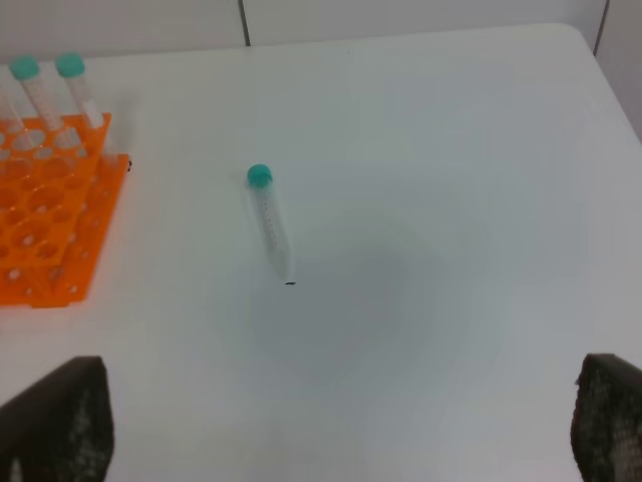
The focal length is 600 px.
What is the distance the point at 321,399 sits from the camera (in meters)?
0.41

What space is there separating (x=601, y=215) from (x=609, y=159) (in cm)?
7.0

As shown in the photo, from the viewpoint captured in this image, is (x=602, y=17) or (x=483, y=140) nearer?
(x=483, y=140)

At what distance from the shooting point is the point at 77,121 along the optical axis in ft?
1.81

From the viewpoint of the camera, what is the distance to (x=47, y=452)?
0.306 feet

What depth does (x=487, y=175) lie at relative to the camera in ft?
1.74

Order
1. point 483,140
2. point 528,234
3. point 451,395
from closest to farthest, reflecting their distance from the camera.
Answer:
point 451,395
point 528,234
point 483,140

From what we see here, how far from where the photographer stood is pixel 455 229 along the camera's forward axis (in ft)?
1.62

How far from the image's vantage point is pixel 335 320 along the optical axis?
1.466 feet

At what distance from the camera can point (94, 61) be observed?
2.335ft

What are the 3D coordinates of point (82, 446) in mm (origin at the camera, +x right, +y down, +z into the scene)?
(-41, 35, 106)

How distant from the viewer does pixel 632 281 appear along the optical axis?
446 mm

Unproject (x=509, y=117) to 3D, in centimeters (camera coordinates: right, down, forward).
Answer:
(18.1, -12.0, 57.8)

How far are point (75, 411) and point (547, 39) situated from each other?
2.198ft

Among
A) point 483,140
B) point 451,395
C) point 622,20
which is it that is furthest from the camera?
point 622,20

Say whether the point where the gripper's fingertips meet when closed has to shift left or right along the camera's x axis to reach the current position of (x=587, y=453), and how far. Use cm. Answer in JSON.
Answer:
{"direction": "right", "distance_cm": 4.6}

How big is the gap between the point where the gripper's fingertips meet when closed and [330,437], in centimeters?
28.5

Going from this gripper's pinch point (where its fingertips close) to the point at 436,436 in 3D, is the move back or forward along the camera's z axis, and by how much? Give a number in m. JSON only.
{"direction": "forward", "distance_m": 0.264}

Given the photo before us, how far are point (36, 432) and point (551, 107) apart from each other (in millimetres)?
579

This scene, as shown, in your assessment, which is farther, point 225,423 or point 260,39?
point 260,39

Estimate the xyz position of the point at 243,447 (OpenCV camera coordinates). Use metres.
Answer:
(-0.048, 0.130, 0.390)

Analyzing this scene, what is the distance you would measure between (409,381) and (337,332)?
0.06 m

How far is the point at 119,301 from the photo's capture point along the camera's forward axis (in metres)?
0.48

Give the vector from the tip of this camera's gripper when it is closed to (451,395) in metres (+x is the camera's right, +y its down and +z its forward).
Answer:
(0.083, 0.068, 0.280)

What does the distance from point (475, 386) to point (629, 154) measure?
0.891 ft

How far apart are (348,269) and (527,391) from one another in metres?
0.16

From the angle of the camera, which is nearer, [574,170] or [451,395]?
[451,395]
